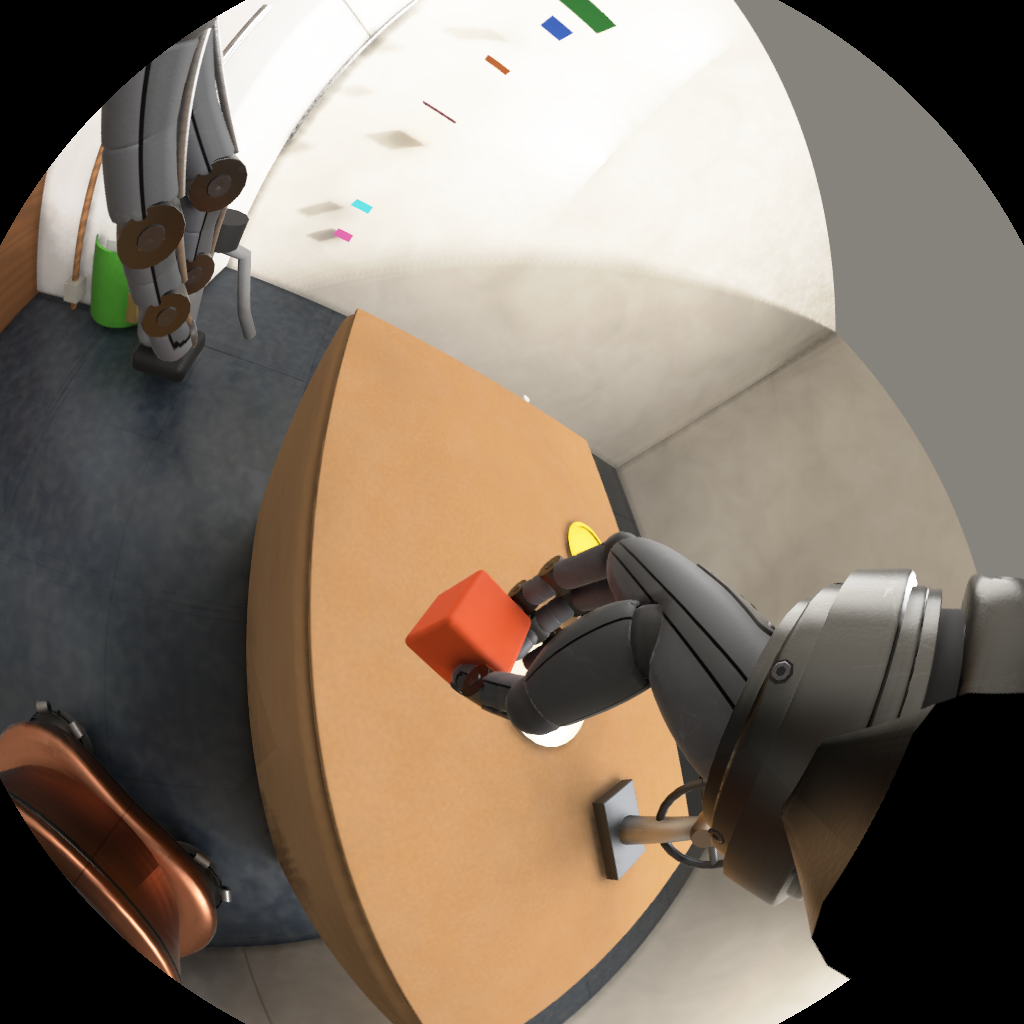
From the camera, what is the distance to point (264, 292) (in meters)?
1.101

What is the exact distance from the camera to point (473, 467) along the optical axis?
0.453 metres

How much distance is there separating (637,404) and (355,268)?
2.160 meters

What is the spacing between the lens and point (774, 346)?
2.023 m

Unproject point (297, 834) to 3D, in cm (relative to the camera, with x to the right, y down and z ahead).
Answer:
(-22.4, 33.7, 19.9)

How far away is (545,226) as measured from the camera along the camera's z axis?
4.072 feet

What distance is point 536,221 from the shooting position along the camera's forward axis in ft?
3.981

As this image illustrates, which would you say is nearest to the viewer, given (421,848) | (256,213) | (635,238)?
(421,848)

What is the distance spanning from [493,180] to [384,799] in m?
1.822

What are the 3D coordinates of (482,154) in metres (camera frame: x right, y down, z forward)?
(-0.121, -1.468, 0.883)

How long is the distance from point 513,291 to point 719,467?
215.5 cm

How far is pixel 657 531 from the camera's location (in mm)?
2870

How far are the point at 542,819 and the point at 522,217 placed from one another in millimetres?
1902

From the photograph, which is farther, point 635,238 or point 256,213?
point 635,238

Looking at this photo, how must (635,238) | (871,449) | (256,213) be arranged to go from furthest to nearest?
(871,449)
(635,238)
(256,213)

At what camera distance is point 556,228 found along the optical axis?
1255mm

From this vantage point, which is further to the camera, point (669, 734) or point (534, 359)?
point (534, 359)

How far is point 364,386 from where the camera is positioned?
37.0 centimetres

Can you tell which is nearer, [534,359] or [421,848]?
[421,848]

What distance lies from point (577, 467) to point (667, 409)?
2356mm

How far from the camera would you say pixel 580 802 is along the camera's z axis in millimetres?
302

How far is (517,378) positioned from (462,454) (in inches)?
72.48

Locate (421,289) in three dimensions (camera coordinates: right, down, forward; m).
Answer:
(-0.449, -1.104, 1.444)
